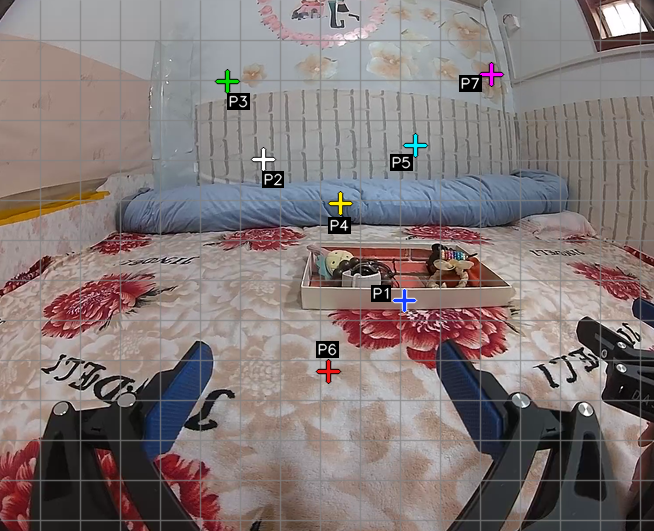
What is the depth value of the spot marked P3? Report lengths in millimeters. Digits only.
1107
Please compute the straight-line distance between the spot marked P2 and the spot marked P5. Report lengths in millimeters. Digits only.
776
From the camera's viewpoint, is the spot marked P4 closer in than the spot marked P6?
nope
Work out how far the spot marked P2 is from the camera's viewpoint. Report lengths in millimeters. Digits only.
1258
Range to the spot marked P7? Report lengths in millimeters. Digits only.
1089
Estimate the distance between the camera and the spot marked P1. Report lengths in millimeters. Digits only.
365
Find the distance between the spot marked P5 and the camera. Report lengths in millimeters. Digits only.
1252
